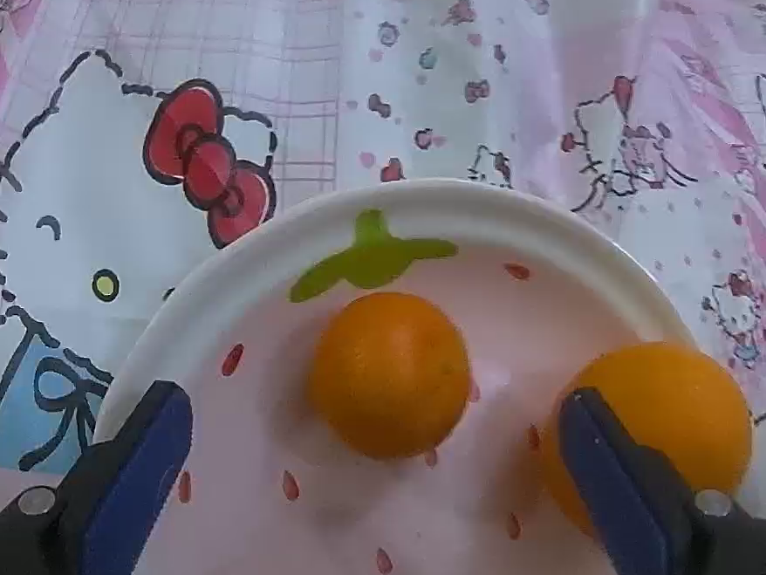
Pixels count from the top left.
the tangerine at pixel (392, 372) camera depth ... 0.13 m
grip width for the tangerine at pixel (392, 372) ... 0.04 m
